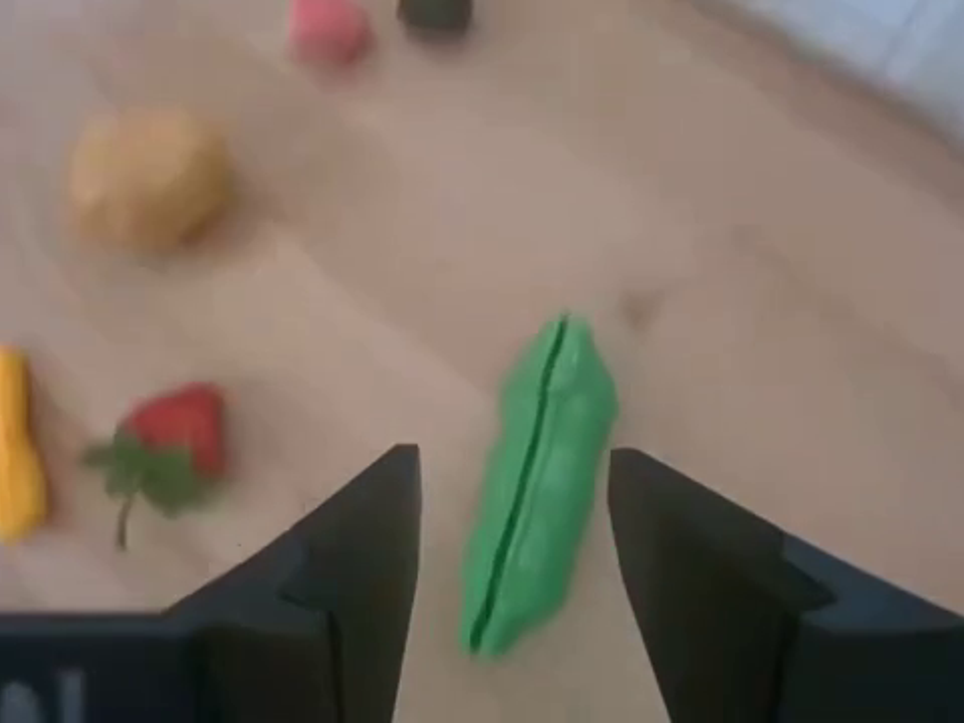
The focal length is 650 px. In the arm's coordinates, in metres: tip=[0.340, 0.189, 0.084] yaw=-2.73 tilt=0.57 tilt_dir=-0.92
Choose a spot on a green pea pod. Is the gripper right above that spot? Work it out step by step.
Green pea pod: pixel (557, 394)
Going straight down, the gripper lands at: (541, 472)
Offset right in the image ≈ 0.005 m
Offset up in the image ≈ 0.022 m
Image right, in the arm's axes = (cos(yaw), sin(yaw)) = (cos(-2.73), sin(-2.73)) = (-0.916, -0.400)
Image up, in the arm's axes = (-sin(yaw), cos(yaw)) = (0.400, -0.916)
Move = offset right × image right + offset up × image up = 0.005 × (-0.916, -0.400) + 0.022 × (0.400, -0.916) = (0.004, -0.022) m
Goal = tip + move = (0.340, 0.189) + (0.004, -0.022) = (0.344, 0.167) m
Length of the move = √(0.004² + (-0.022)²) = 0.022 m
Lined up (within 0.02 m)? 0.022 ≥ 0.02, so no
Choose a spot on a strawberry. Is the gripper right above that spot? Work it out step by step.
Strawberry: pixel (159, 460)
Going straight down, the gripper lands at: (541, 472)
Offset right in the image ≈ -0.117 m
Offset up in the image ≈ 0.003 m
Image right, in the arm's axes = (cos(yaw), sin(yaw)) = (cos(-2.73), sin(-2.73)) = (-0.916, -0.400)
Image up, in the arm's axes = (-sin(yaw), cos(yaw)) = (0.400, -0.916)
Move = offset right × image right + offset up × image up = -0.117 × (-0.916, -0.400) + 0.003 × (0.400, -0.916) = (0.108, 0.044) m
Goal = tip + move = (0.340, 0.189) + (0.108, 0.044) = (0.448, 0.233) m
Length of the move = √(0.108² + 0.044²) = 0.117 m
Lined up (within 0.02 m)? 0.117 ≥ 0.02, so no
